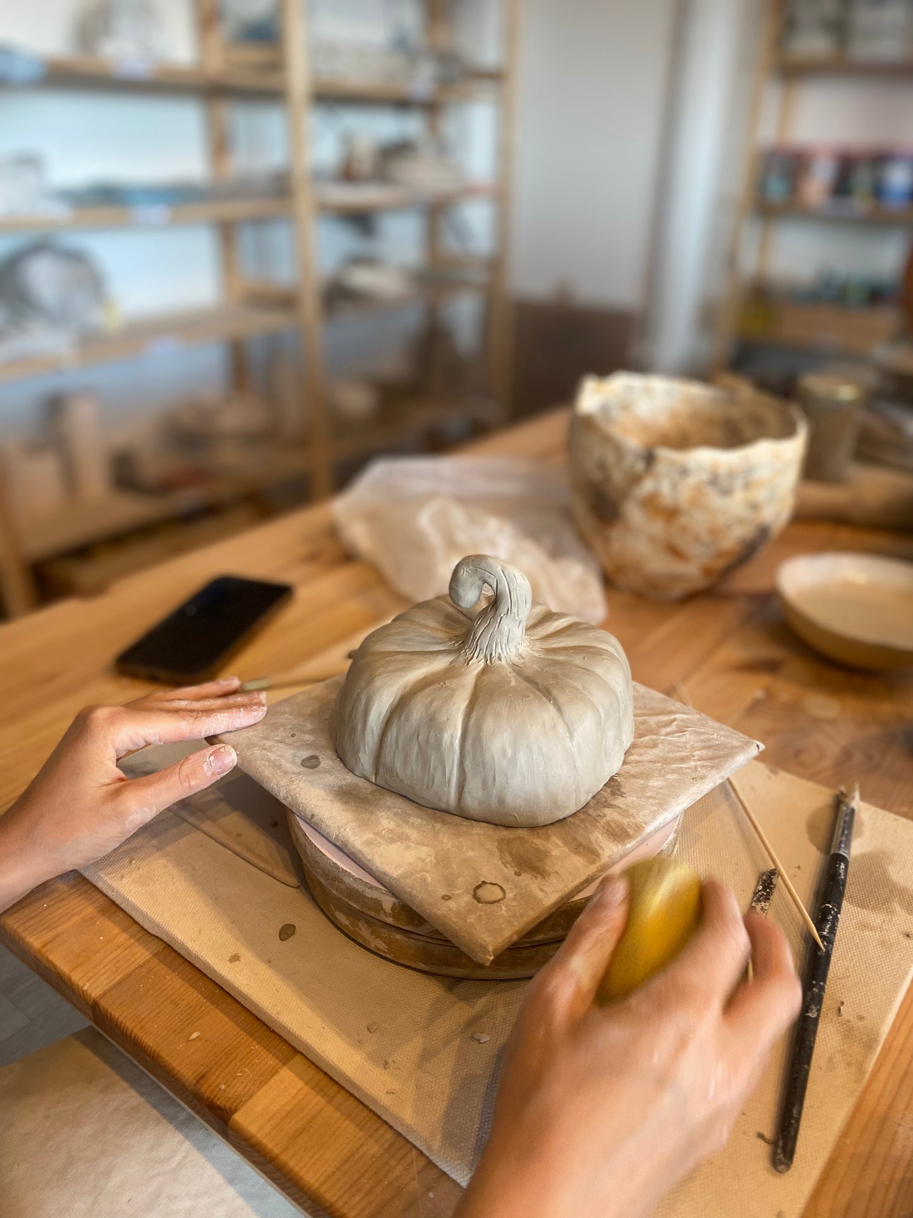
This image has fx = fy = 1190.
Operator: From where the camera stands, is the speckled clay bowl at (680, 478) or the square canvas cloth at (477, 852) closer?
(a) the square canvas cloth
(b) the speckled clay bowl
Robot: a
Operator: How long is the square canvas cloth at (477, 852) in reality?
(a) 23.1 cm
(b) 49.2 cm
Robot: a
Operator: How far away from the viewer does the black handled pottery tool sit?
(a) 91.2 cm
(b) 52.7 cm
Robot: b
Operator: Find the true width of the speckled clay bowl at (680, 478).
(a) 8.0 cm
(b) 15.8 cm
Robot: b
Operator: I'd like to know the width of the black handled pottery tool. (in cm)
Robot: 1.0 cm
